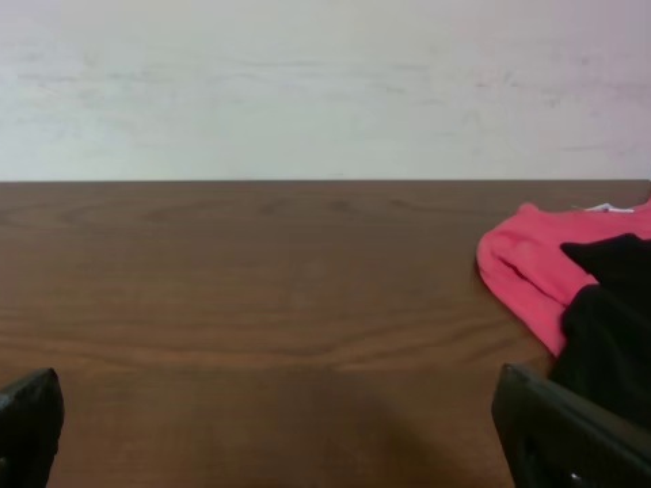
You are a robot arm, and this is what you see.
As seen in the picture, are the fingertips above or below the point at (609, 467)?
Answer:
Above.
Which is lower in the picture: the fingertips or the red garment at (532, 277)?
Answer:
The fingertips.
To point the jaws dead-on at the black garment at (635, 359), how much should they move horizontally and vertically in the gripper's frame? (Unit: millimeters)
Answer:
257 millimeters to the right, then 134 millimeters down.
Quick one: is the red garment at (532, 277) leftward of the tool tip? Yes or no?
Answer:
No.
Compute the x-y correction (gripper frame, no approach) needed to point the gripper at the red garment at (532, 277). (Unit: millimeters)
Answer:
237 millimeters to the right, then 126 millimeters down.
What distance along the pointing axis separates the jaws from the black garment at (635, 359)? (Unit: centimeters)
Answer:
17.8 centimeters.
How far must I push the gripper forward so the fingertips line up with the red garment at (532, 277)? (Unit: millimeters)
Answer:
284 millimeters.
